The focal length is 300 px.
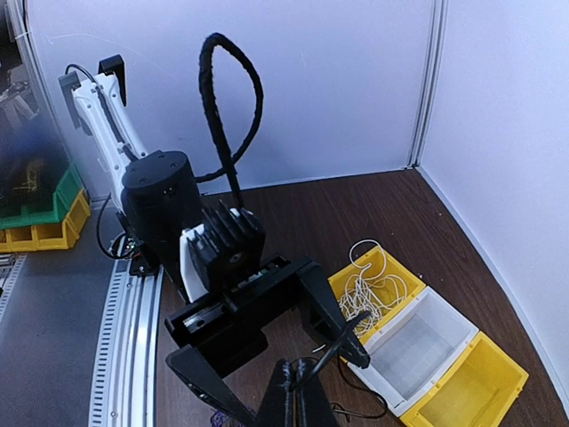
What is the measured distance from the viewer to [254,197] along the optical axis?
2.540 ft

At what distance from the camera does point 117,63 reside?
31.7 centimetres

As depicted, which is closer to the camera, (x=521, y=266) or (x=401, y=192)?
(x=521, y=266)

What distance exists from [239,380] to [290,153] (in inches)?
22.98

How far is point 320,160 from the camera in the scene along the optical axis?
85.1 cm

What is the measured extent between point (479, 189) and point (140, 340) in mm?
794

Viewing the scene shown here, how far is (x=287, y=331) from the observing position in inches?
19.63

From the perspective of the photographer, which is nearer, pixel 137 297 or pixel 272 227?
pixel 137 297

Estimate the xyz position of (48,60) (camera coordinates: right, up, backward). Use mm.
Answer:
(-577, 361, -500)

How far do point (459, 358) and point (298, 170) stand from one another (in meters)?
0.639

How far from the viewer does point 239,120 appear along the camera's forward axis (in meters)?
0.725

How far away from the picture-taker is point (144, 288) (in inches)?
22.20

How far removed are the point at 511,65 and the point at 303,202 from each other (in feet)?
1.902

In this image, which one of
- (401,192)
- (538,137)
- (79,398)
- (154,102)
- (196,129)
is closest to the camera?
(79,398)

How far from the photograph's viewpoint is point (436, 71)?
68.6cm

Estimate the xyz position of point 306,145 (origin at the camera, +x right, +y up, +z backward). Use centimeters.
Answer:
(4.7, 17.9, -80.8)

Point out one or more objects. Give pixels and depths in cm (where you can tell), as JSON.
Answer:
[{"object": "yellow bin", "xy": [388, 272], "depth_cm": 51.5}, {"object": "white cable", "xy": [373, 286]}, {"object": "white bin", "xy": [418, 342], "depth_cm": 46.2}]

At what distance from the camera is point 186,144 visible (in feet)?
2.444
